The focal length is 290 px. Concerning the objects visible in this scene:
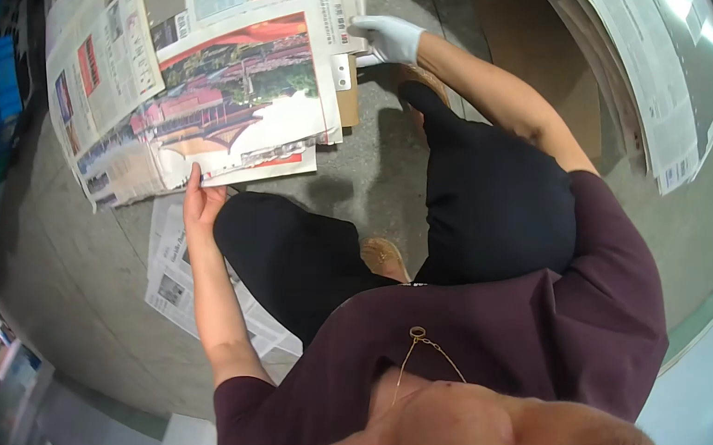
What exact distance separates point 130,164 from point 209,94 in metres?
0.273

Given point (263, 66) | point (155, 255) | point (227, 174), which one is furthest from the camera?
point (155, 255)

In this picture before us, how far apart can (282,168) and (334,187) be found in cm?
20.0

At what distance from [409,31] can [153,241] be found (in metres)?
0.934

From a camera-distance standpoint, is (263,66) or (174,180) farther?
(174,180)

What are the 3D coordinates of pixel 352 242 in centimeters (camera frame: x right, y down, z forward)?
(-0.8, 4.2, 60.0)

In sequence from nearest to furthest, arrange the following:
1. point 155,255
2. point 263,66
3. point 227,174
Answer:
point 263,66 → point 227,174 → point 155,255

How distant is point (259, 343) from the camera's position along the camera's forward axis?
0.998 meters

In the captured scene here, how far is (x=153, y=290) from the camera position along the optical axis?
0.896 meters

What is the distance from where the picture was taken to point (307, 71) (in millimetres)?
428

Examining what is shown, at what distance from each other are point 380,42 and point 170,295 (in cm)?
107.1

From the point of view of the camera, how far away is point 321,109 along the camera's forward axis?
45.2 centimetres

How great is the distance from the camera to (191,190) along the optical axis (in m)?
0.434

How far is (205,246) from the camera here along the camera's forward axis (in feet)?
1.400

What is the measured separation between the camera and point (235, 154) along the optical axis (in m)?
0.450

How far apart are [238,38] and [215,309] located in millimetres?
451

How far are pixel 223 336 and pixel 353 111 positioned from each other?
429mm

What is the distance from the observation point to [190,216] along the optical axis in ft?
1.421

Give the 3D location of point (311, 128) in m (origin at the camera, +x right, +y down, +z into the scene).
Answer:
(-0.076, -0.158, 0.458)

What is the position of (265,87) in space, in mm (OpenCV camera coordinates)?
(-155, -232, 431)

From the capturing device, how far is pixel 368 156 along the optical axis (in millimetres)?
628

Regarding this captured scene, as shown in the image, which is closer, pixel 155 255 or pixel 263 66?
pixel 263 66
